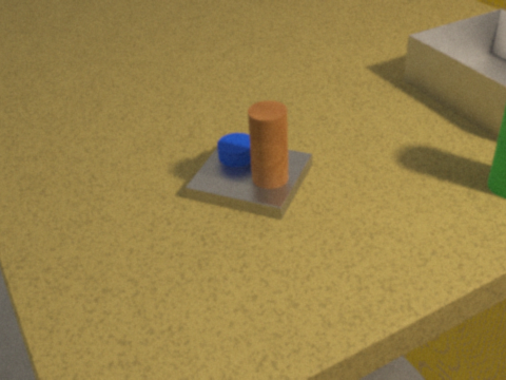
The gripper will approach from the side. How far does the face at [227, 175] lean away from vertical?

~90 degrees

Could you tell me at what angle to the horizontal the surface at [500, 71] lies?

~0 degrees

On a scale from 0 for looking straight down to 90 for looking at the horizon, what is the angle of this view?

~52 degrees

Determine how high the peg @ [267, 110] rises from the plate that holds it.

~5.4 centimeters

